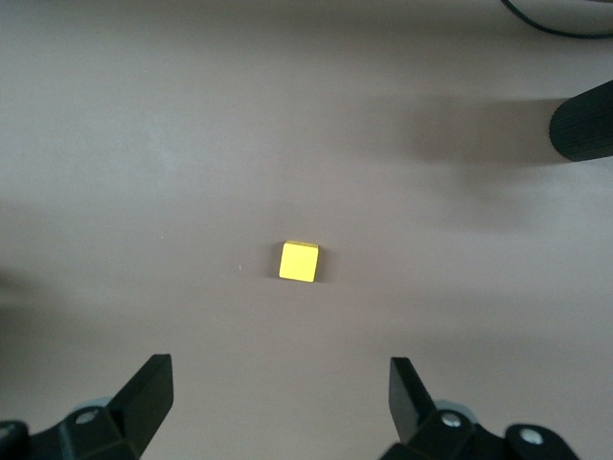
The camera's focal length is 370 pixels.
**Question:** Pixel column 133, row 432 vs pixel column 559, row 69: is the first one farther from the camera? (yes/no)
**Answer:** no

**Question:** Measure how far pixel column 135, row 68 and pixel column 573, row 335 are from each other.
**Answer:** 79.4 centimeters

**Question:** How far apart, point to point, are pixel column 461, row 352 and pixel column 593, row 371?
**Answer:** 20.9 centimeters

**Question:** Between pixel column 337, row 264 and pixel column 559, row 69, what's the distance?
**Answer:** 44.2 centimeters

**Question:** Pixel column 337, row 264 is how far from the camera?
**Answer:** 57.6 centimeters

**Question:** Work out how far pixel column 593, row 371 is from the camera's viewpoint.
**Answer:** 57.6 centimeters

